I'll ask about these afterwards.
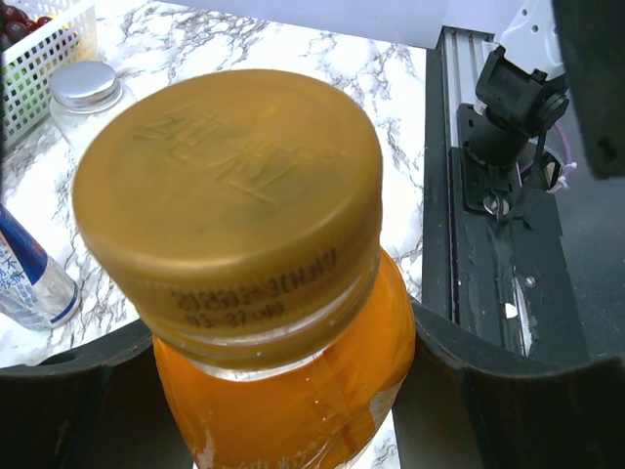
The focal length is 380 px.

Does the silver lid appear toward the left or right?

left

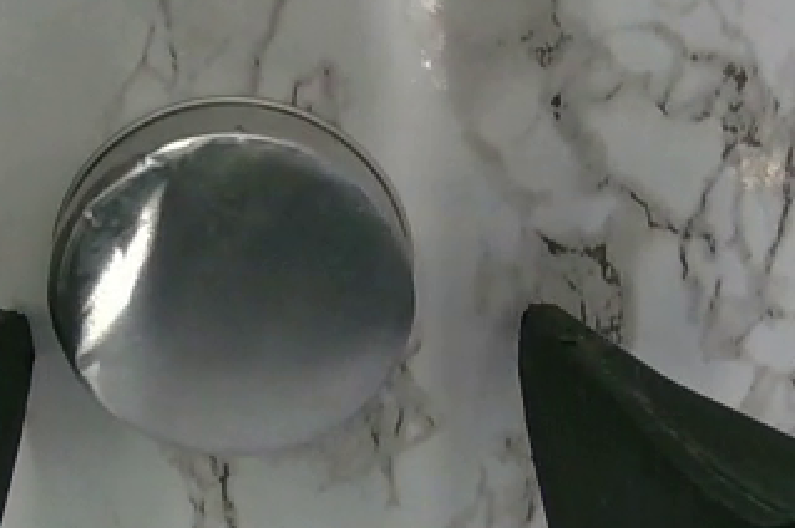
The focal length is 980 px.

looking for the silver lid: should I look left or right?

left

